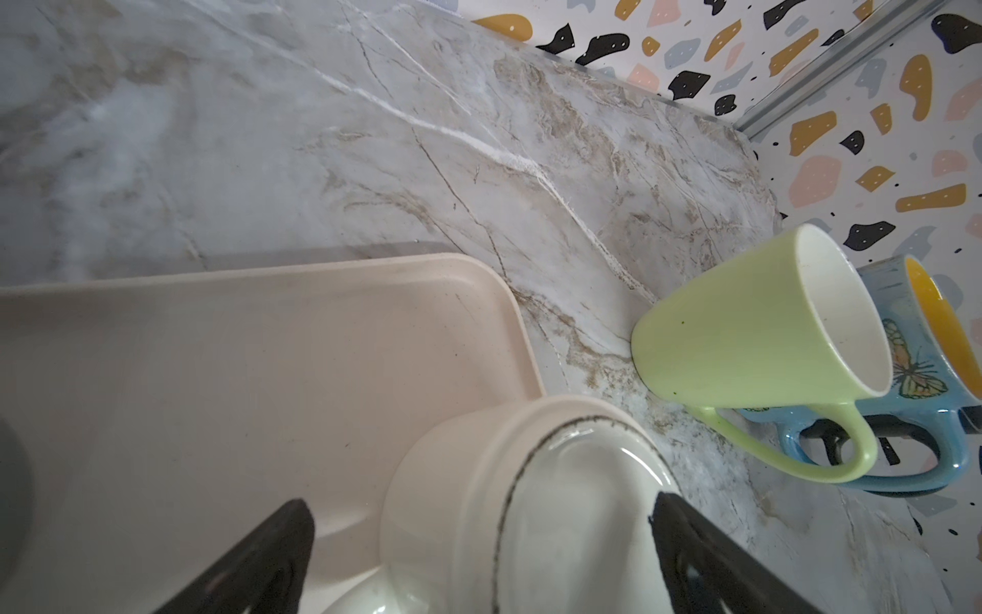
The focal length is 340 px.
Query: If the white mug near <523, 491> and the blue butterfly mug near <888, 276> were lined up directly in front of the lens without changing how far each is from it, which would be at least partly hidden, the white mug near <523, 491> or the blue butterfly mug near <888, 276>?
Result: the blue butterfly mug
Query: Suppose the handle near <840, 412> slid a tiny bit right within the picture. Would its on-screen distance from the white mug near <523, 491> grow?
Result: yes
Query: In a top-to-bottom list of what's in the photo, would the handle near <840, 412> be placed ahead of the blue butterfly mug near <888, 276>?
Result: no
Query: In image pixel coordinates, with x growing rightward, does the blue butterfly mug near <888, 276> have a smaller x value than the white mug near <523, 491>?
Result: no
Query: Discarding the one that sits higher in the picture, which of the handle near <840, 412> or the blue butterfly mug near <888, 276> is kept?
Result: the handle
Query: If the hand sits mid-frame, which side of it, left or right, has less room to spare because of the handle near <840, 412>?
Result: right
